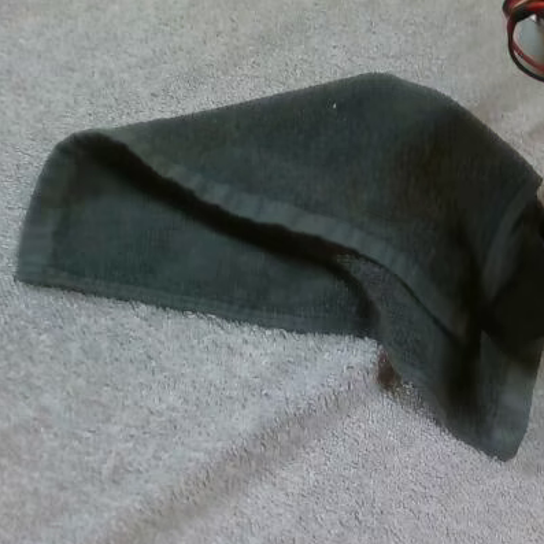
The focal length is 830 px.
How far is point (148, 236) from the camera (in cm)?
37.8
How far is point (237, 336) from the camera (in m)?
0.369
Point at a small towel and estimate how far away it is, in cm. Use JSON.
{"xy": [355, 206], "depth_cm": 39.2}
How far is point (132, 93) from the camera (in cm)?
42.2
